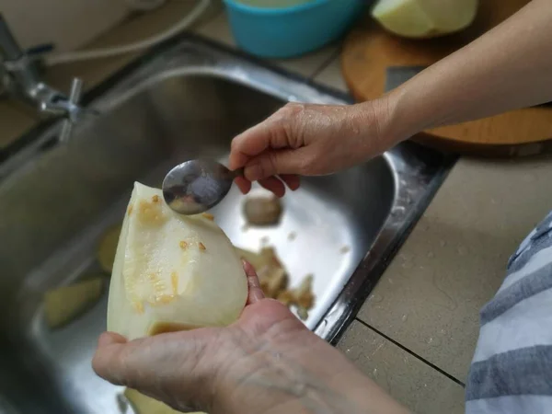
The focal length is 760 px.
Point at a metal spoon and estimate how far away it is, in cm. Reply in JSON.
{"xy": [197, 186], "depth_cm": 64.8}
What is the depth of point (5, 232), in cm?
79.0
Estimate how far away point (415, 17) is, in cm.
77.9
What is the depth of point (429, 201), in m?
0.711
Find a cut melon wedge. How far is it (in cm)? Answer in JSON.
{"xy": [172, 271], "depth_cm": 59.0}
